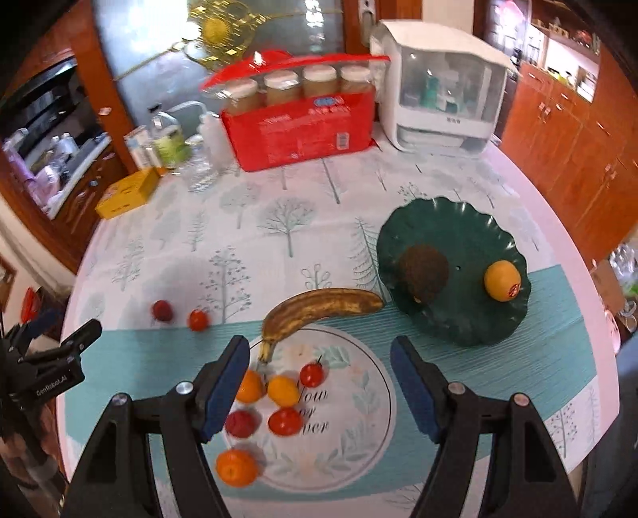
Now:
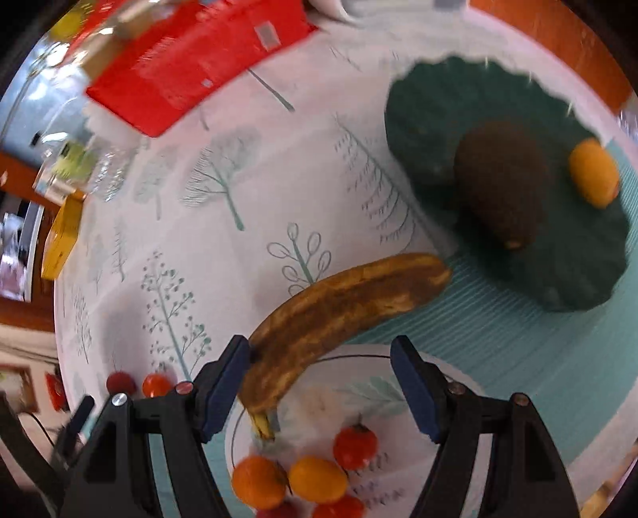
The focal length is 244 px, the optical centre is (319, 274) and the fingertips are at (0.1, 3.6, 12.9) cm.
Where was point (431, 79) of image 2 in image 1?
[418, 210]
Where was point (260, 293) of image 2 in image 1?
[290, 289]
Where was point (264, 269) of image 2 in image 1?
[296, 279]
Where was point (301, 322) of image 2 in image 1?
[311, 300]
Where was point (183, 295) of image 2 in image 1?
[242, 276]
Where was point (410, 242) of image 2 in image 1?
[371, 289]
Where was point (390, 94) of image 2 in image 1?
[391, 214]
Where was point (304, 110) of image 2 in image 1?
[344, 206]
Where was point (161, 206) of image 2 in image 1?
[241, 221]
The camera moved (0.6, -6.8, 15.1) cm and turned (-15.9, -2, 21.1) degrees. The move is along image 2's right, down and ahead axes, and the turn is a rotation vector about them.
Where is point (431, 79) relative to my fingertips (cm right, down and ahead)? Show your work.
Match in image 1: (418, 210)
Lens distortion: too large to triangulate
Depth: about 14.0 cm
Right of the camera: about 9.4 cm
Down from the camera: about -16.4 cm
Offset = (right, down, depth) - fingertips = (9.4, -16.4, 14.0) - (0.1, 3.6, 12.9) = (9.3, -20.0, 1.1) cm
Is that point where the fingertips would close? no
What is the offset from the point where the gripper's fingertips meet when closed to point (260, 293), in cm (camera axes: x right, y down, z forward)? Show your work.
Match in image 1: (290, 289)
Lens distortion: small
Corrected for the turn = (290, 289) rotated by (15.9, 2, -21.1) degrees = (293, 230)
Disparity in y = 230 - 293 = -63 px
Pixels from centre = 230 - 274 = -44 px
Depth = (focal length * move down - pixels from centre * move ahead) / disparity = (244 * (-6.8) - (-44) * 15.1) / (-63) = (-1659.2 - (-664.4)) / (-63) = -994.8 / (-63) = 15.8 cm
Right of the camera = (x - centre x) * depth / focal length = (260 - 319) * 15.8 / 244 = -3.8 cm
Down from the camera = (y - centre y) * depth / focal length = (293 - 274) * 15.8 / 244 = 1.2 cm
Offset = (right, down, depth) - fingertips = (-3.8, 1.2, 15.8) - (0.1, 3.6, 12.9) = (-3.9, -2.4, 2.9) cm
Is that point where the fingertips would close? no
